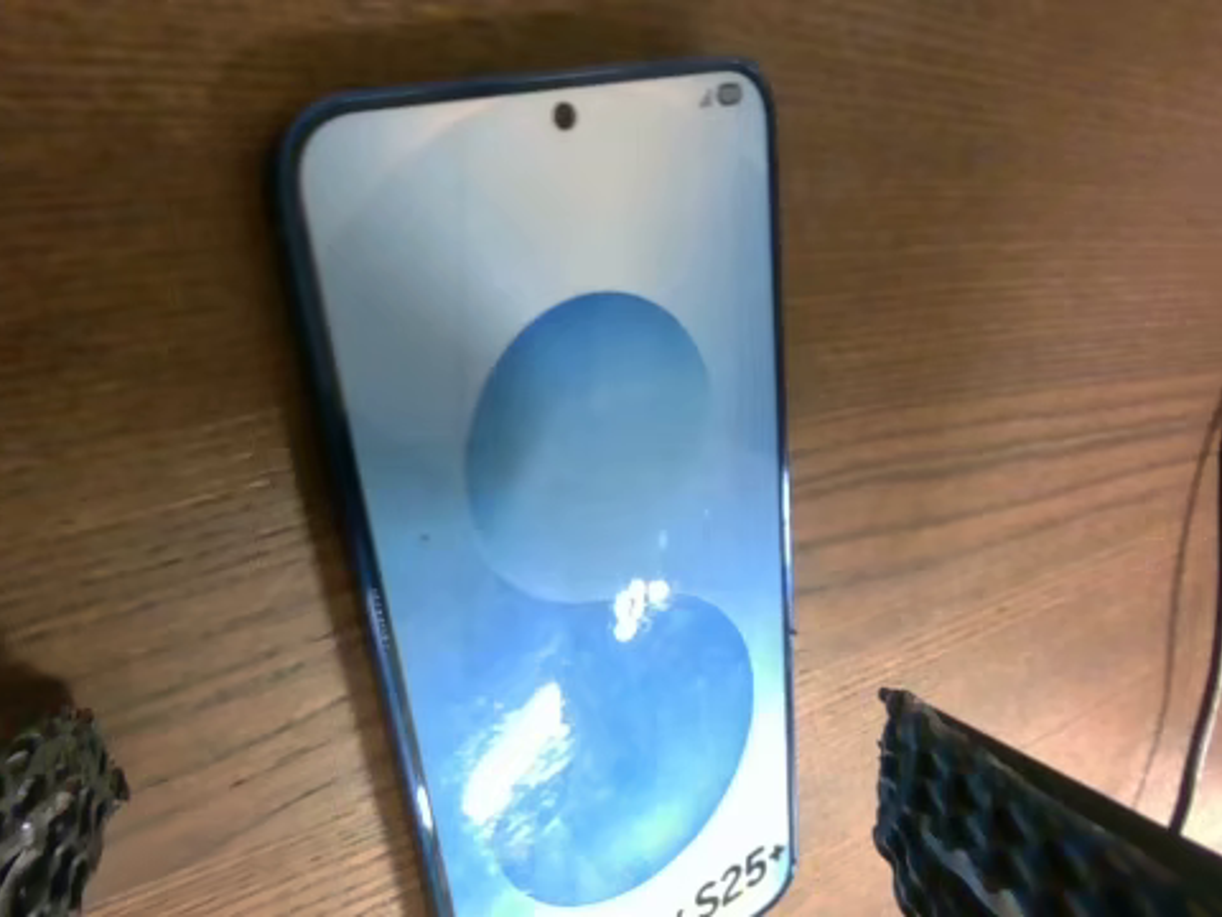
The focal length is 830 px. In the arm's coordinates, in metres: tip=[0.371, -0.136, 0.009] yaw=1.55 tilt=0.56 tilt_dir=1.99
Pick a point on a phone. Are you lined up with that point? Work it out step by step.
Phone: pixel (530, 217)
Where the gripper would land: (420, 682)
Gap right in the image ≈ 0.016 m
Gap up in the image ≈ 0.060 m
Image right, in the arm's axes = (cos(yaw), sin(yaw)) = (cos(1.55), sin(1.55)) = (0.021, 1.000)
Image up, in the arm's axes = (-sin(yaw), cos(yaw)) = (-1.000, 0.021)
Move = gap right × image right + gap up × image up = 0.016 × (0.021, 1.000) + 0.060 × (-1.000, 0.021) = (-0.060, 0.017) m
New position = tip + move = (0.371, -0.136) + (-0.060, 0.017) = (0.311, -0.119) m
Length of the move = √((-0.060)² + 0.017²) = 0.062 m
Lined up (within 0.02 m)? 0.062 ≥ 0.02, so no
